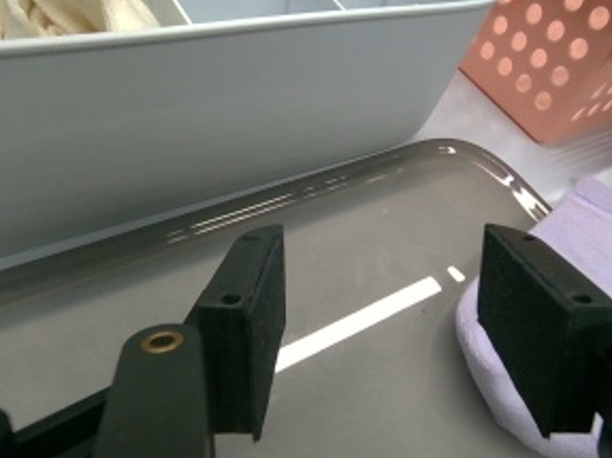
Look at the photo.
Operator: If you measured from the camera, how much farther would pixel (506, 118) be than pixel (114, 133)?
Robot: approximately 13.1 centimeters
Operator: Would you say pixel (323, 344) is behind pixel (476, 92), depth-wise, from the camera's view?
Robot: no
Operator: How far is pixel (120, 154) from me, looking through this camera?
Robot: approximately 13.7 centimeters
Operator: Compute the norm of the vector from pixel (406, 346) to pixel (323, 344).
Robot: approximately 3.0 centimeters
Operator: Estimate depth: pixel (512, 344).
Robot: approximately 8.2 centimeters
